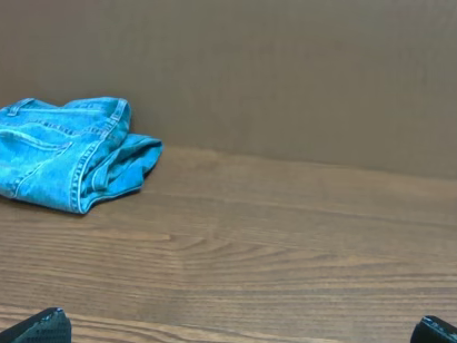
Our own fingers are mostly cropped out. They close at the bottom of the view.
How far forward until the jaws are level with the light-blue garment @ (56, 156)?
34.9 centimetres
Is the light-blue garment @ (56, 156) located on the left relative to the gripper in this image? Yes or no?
Yes
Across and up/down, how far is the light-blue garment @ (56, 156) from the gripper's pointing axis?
Left by 23.1 centimetres and down by 7.2 centimetres
